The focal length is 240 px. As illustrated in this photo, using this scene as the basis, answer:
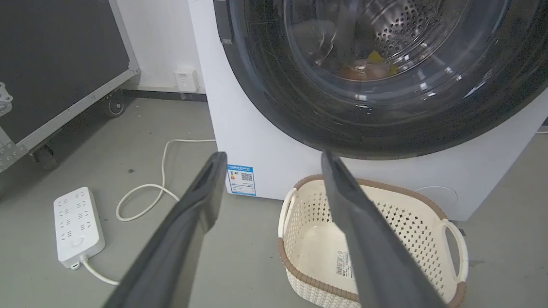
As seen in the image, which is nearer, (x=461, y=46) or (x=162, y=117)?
(x=461, y=46)

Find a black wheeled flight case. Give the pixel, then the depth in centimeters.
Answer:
(41,47), 68.9 centimeters

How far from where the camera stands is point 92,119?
109.9 centimetres

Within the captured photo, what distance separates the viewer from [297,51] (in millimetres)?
404

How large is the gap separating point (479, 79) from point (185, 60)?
3.482 feet

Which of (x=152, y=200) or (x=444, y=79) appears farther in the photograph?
(x=152, y=200)

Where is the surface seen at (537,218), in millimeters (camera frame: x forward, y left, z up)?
(600, -715, -177)

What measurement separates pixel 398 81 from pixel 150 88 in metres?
1.169

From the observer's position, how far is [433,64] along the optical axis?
1.261 feet

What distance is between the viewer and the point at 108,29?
3.036 ft

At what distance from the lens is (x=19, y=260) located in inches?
22.84

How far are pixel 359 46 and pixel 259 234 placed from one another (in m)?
0.480

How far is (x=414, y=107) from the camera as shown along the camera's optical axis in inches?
15.48

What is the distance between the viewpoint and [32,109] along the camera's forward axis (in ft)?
2.257

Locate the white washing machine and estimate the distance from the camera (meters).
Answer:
(269,135), 0.512 meters

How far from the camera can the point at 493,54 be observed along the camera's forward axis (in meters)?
0.320

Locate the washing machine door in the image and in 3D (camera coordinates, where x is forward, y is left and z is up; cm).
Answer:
[370, 121], at (41.4, -17.2, 5.8)

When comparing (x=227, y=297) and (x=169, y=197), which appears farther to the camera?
(x=169, y=197)

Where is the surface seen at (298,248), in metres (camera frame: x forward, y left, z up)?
(0.566, -0.059, -0.223)

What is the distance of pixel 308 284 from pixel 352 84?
0.351m
